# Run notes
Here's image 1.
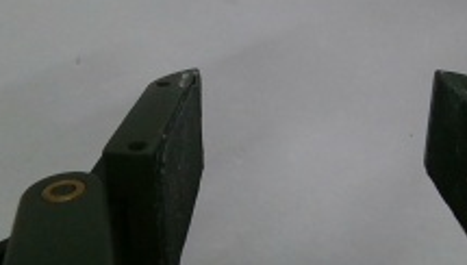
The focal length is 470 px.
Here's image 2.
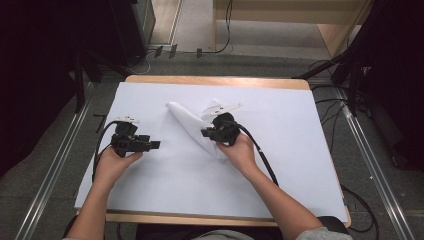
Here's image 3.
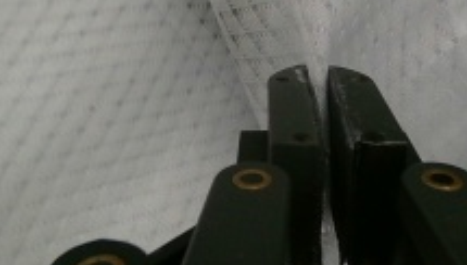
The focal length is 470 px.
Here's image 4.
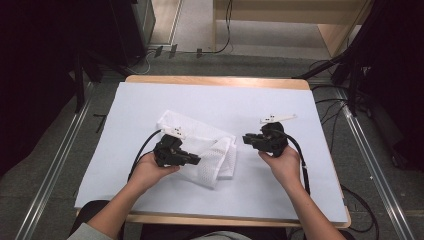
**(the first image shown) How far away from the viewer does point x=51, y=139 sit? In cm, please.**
about 14.2cm

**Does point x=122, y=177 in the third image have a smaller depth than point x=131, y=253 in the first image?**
no

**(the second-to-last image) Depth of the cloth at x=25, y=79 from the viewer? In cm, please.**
about 14.4cm

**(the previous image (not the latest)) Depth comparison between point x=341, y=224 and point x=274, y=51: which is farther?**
point x=274, y=51

